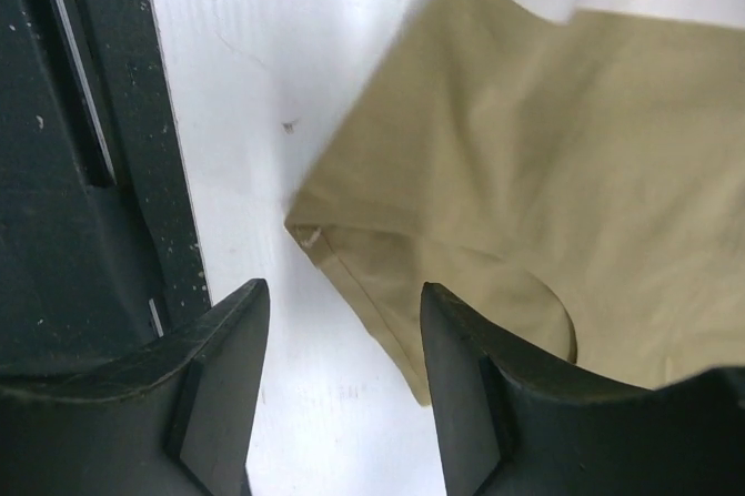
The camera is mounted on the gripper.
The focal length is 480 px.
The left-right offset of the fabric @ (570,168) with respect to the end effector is 7.9 centimeters right.
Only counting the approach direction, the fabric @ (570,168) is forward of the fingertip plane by 4.3 centimeters.
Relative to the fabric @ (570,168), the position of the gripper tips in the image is lower.
